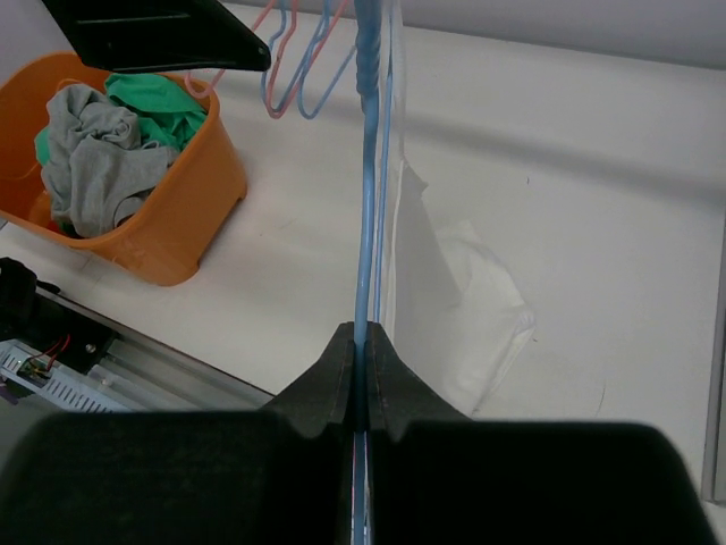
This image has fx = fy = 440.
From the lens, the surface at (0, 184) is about 687mm away.
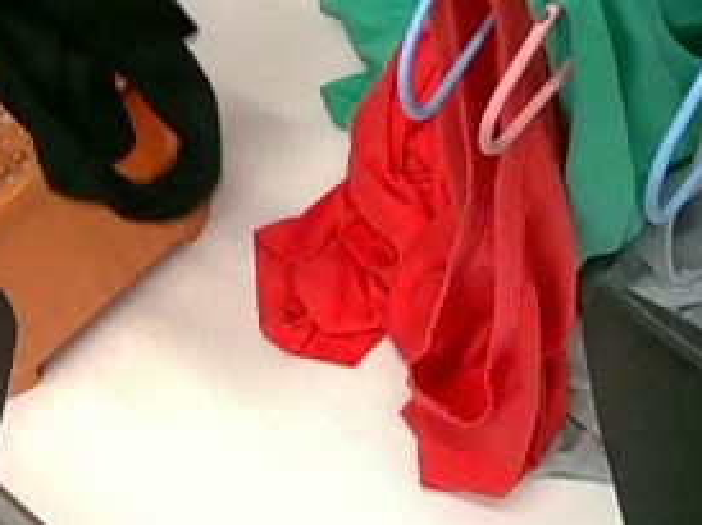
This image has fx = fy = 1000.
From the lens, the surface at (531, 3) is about 289mm away.
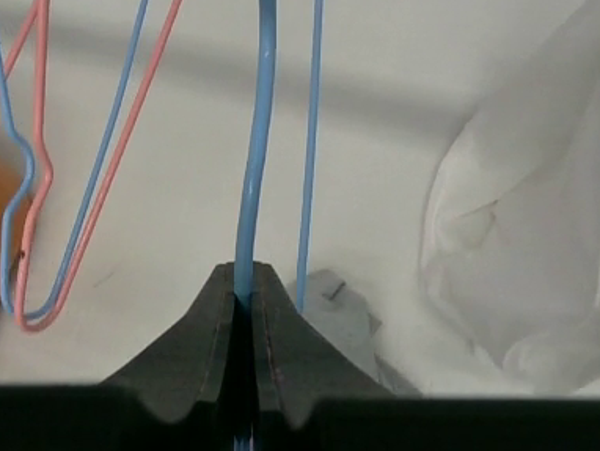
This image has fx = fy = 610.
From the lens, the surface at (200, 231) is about 579mm away.
